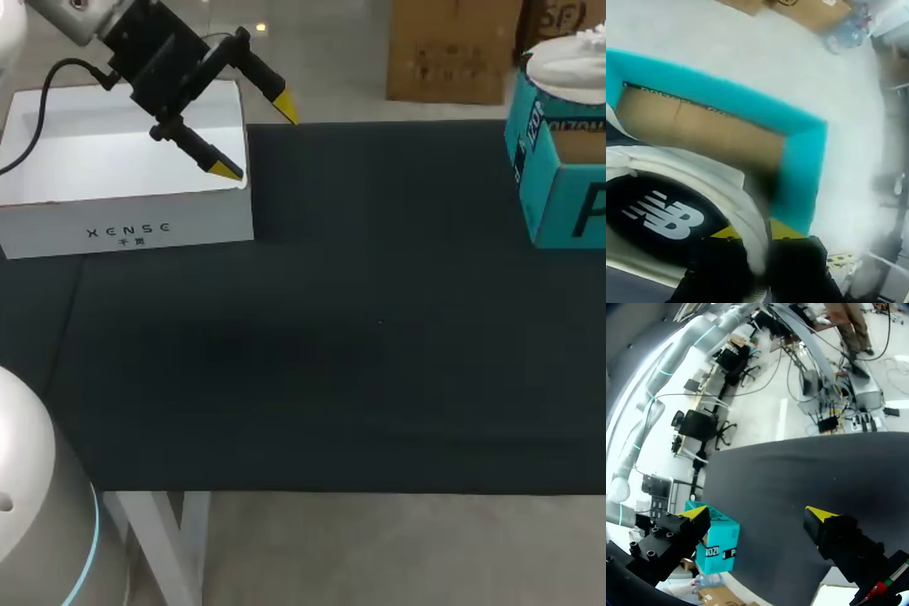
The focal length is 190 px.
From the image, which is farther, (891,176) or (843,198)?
(891,176)

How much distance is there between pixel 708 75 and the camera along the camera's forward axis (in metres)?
0.243

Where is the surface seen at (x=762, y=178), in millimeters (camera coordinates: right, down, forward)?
(11, 61, 423)

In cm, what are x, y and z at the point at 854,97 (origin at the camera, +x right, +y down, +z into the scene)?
(97.9, -54.7, 167.7)

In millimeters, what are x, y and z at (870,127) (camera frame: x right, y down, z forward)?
(1205, -252, 1749)

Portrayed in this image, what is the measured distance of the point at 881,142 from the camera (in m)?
1.825

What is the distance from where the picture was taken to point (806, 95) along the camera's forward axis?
4.745 feet

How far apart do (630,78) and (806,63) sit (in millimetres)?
1504

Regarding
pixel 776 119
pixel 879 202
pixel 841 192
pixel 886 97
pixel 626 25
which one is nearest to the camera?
pixel 776 119

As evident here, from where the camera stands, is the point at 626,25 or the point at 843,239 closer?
the point at 626,25

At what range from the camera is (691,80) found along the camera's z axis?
0.265 m

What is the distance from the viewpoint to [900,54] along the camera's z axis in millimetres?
1786

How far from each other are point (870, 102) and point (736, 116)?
1958 millimetres

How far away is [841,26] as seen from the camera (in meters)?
1.324

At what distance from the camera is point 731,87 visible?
26.7cm

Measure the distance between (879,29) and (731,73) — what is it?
2.352 m

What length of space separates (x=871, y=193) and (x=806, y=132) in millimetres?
1835

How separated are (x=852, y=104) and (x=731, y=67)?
3.957 feet

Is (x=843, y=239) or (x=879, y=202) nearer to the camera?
(x=843, y=239)

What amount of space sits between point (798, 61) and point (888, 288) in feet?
9.841

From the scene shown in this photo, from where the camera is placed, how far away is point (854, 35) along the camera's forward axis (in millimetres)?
1297

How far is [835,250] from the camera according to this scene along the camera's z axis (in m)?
1.503

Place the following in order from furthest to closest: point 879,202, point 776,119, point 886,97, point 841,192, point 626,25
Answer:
1. point 886,97
2. point 879,202
3. point 841,192
4. point 626,25
5. point 776,119
